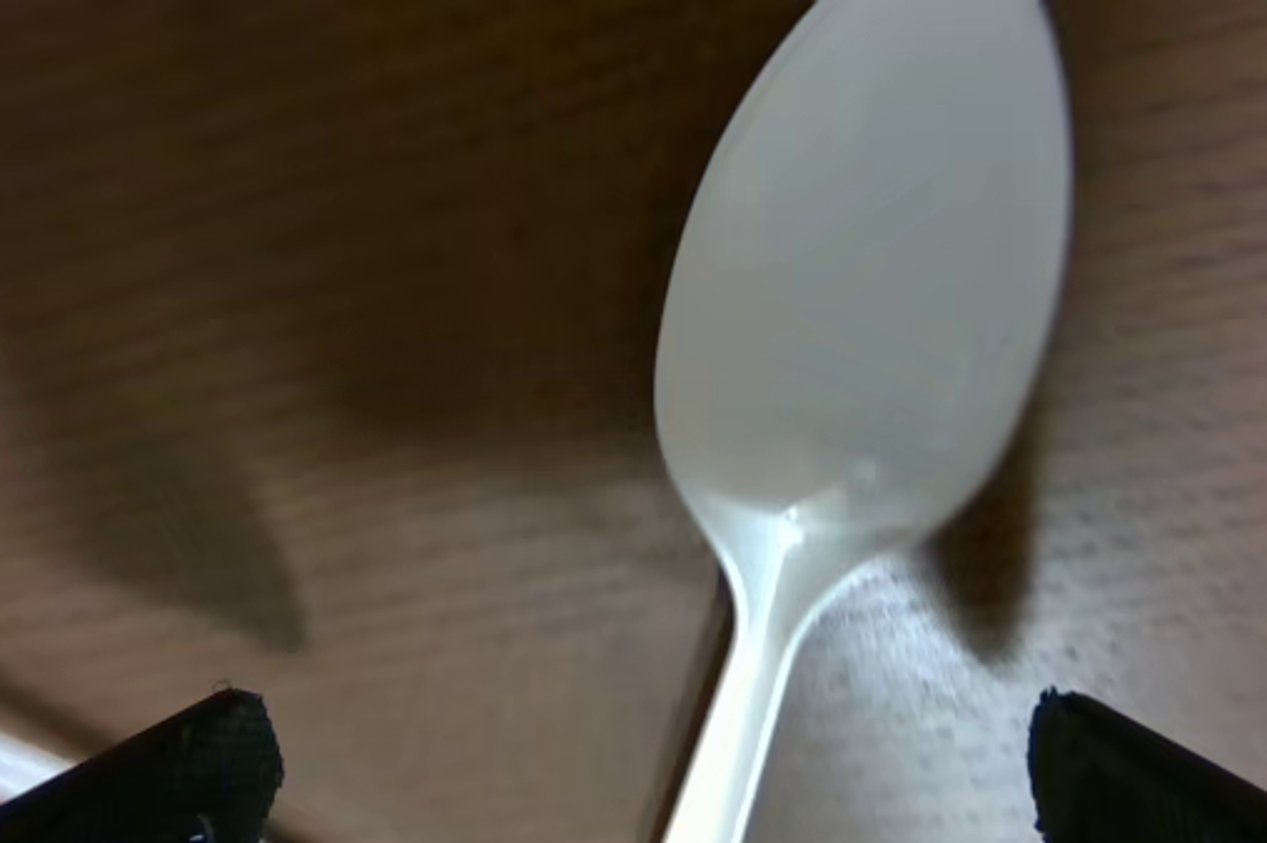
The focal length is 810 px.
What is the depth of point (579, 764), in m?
0.112
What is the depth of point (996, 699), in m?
0.104
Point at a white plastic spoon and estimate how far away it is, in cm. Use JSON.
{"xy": [861, 308], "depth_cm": 8.0}
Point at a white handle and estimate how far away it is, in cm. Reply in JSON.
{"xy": [712, 814], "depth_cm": 11.6}
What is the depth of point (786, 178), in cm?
7.4
